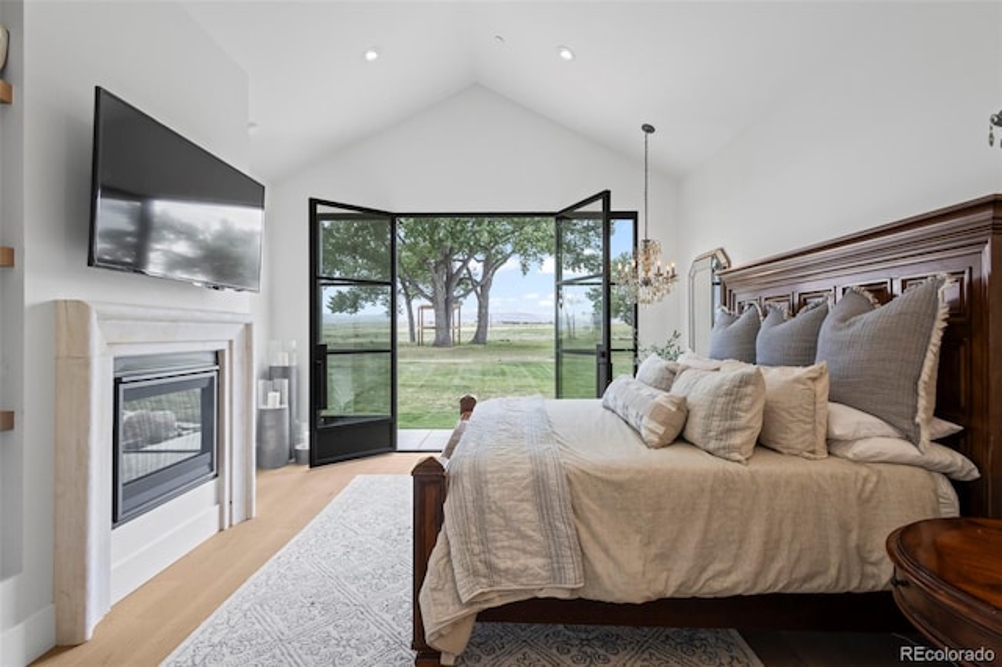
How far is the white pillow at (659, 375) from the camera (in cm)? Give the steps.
Edge pixels: (640, 363), (675, 379)
Physical size ≈ 21.4 cm
Apparent size = √((675 − 640)² + (379 − 363)²) = 38 px
Focal length ≈ 490 px
Depth = focal length × physical size / apparent size = 490 × 21.4 / 38 = 275.9 cm
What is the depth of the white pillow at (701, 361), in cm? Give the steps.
Edge pixels: (676, 360), (720, 364)
Physical size ≈ 24.8 cm
Apparent size = √((720 − 676)² + (364 − 360)²) = 44 px
Depth = focal length × physical size / apparent size = 490 × 24.8 / 44 = 276.2 cm
